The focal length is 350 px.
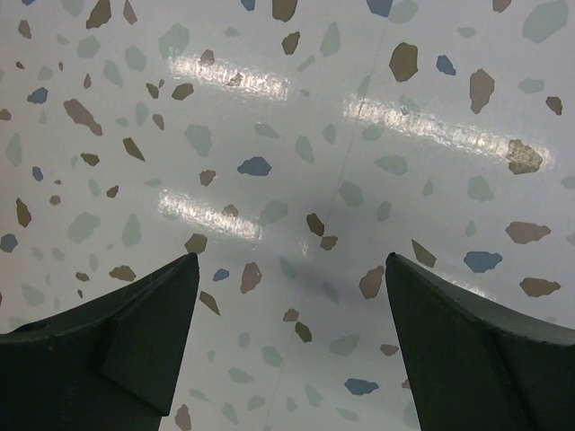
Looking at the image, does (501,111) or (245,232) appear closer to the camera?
(501,111)

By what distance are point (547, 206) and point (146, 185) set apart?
0.738 ft

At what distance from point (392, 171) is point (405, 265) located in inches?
3.08

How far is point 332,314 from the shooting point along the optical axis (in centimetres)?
21.0

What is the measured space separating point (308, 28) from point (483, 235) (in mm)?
144

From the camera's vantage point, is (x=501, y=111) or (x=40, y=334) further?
(x=501, y=111)

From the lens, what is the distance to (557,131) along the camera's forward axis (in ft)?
0.57

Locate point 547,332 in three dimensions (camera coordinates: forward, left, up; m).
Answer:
(0.067, -0.048, -0.021)

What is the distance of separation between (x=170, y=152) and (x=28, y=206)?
0.369ft

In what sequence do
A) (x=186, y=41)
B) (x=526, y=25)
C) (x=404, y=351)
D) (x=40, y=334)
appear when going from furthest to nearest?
(x=186, y=41) → (x=526, y=25) → (x=404, y=351) → (x=40, y=334)

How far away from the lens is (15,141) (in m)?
0.23

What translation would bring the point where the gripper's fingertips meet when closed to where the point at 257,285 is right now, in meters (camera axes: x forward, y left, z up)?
(0.066, 0.021, -0.021)

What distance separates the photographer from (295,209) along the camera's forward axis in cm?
20.4

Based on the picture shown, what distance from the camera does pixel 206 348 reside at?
0.751 ft

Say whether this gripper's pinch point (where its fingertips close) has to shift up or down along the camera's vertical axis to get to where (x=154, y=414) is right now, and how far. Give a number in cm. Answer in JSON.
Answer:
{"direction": "down", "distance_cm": 3.8}

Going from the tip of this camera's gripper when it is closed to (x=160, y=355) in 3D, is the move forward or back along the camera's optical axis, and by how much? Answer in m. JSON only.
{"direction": "back", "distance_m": 0.044}

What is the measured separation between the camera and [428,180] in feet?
0.62

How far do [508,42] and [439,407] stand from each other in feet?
0.56

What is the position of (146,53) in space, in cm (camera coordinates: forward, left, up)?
(20.4, 8.6, 9.8)

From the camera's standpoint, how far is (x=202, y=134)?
20.6 cm

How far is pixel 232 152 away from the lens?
0.671ft

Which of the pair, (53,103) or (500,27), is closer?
(500,27)

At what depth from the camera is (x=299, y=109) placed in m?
0.19

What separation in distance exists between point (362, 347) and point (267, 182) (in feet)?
0.37

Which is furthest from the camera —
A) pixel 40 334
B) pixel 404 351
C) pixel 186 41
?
pixel 186 41

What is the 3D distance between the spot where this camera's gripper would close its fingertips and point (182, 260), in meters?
0.04

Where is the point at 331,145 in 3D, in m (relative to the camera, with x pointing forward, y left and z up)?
(0.194, -0.020, 0.041)
